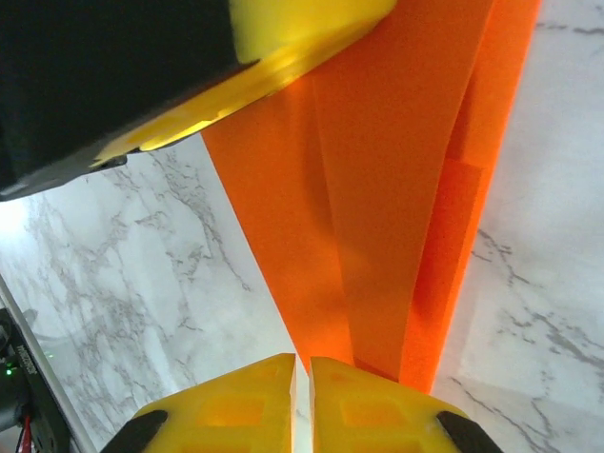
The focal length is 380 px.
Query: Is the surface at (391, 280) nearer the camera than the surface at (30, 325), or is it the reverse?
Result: surface at (391, 280)
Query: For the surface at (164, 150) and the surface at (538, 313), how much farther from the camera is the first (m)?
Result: 0.079
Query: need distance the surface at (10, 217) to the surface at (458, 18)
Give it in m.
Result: 0.407
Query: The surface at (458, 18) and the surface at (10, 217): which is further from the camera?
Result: surface at (10, 217)
